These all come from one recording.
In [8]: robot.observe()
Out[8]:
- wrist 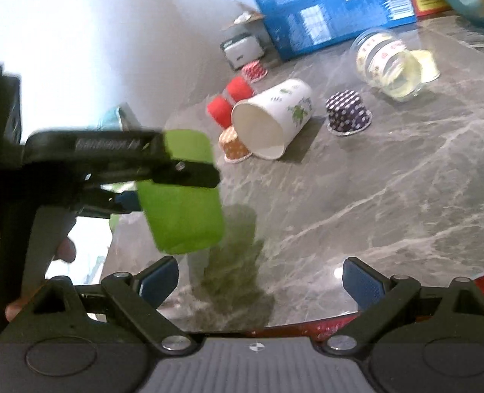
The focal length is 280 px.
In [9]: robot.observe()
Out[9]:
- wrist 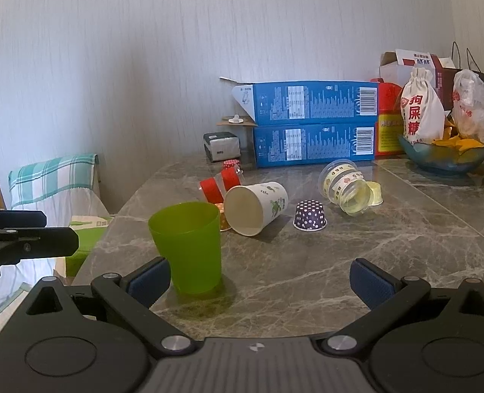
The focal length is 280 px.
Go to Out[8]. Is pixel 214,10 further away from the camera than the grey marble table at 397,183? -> yes
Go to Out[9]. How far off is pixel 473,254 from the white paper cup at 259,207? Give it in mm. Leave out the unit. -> 301
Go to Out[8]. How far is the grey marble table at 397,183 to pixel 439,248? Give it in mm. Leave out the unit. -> 71
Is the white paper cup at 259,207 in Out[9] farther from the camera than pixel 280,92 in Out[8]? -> yes
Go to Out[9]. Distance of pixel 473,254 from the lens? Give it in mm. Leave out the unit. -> 269
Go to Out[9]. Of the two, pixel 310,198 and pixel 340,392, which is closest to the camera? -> pixel 340,392
